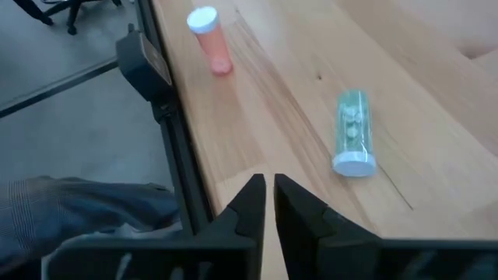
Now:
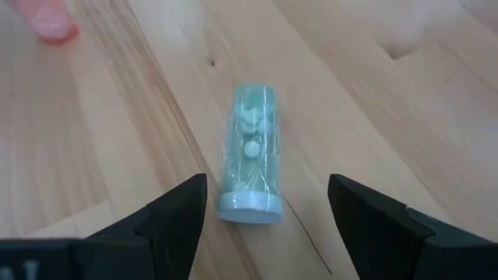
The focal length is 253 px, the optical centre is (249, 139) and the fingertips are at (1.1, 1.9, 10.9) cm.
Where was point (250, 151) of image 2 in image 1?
[352, 133]
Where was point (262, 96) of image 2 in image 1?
[358, 98]
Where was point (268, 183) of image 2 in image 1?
[365, 148]
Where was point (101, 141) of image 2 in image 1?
[257, 130]
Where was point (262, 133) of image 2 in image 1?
[359, 121]
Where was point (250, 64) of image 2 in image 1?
[346, 75]
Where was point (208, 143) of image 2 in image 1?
[323, 131]
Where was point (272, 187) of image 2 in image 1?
[368, 150]
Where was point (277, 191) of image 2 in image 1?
[371, 153]
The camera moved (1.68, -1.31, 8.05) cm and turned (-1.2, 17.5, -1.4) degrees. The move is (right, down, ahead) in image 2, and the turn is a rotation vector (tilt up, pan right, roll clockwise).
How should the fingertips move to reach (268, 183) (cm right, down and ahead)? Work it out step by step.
In image 1: (365, 148)
Lens distortion: small
With the camera's turn undone = (365, 148) rotated by (1.2, -17.5, 1.4) degrees = (280, 144)
Disparity in y = 144 - 183 = -39 px
Pixels from centre = 144 - 139 = 5 px
Depth = (focal length * move down - pixels from centre * move ahead) / disparity = (253 * (-1.31) - 5 * 8.05) / (-39) = (-331.43 - 40.25) / (-39) = -371.68 / (-39) = 9.5 cm
Right of the camera = (x - centre x) * depth / focal length = (268 - 249) * 9.5 / 253 = 0.7 cm
Down from the camera = (y - centre y) * depth / focal length = (183 - 139) * 9.5 / 253 = 1.7 cm
Offset = (right, down, depth) - fingertips = (0.7, 1.7, 9.5) - (1.1, 1.9, 10.9) = (-0.4, -0.2, -1.4) cm
Between the fingers? yes
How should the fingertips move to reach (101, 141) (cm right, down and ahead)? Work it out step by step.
In image 1: (257, 130)
Lens distortion: small
With the camera's turn undone = (257, 130) rotated by (1.2, -17.5, 1.4) degrees = (178, 123)
Disparity in x = 178 - 101 = 77 px
Pixels from centre = 178 - 249 = -71 px
Depth = (focal length * move right - pixels from centre * move ahead) / disparity = (253 * 1.68 - (-71) * 8.05) / 77 = (425.04 - (-571.55)) / 77 = 996.59 / 77 = 12.9 cm
Right of the camera ≈ -7.7 cm
Down from the camera ≈ 0.1 cm
Offset = (right, down, depth) - fingertips = (-7.7, 0.1, 12.9) - (1.1, 1.9, 10.9) = (-8.8, -1.8, 2.0) cm
Between the fingers? no
